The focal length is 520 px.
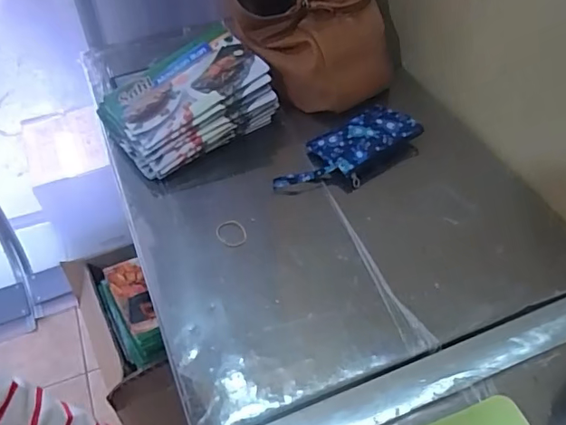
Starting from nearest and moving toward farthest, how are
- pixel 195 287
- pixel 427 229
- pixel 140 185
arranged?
pixel 195 287
pixel 427 229
pixel 140 185

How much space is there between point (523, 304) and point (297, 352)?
30.8 cm

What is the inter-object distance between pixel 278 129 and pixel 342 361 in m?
0.508

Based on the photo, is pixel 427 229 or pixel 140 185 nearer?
pixel 427 229

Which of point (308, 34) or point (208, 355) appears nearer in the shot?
point (208, 355)

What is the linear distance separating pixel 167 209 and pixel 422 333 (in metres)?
0.441

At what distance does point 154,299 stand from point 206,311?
7.6cm

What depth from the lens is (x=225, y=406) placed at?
0.603 meters

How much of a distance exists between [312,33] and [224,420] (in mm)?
677

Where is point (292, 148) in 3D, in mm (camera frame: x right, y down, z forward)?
(19, -124, 1013)

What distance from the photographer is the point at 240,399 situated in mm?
608

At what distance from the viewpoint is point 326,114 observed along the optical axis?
98.1 centimetres

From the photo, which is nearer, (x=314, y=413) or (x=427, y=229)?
(x=314, y=413)

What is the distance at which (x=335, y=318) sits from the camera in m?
0.679

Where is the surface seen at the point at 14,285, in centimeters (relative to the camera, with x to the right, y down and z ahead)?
(-81.5, 22.4, 155.5)

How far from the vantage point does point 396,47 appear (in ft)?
3.476

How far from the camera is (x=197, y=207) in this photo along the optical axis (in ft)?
2.772

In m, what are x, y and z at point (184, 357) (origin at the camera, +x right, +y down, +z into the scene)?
(-0.125, 0.184, 0.650)

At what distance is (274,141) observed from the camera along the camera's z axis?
1.013 meters

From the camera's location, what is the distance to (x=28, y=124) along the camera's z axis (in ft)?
6.547

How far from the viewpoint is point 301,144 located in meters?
1.009

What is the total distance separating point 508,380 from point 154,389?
2.445 ft

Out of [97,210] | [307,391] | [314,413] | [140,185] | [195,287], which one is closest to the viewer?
[314,413]
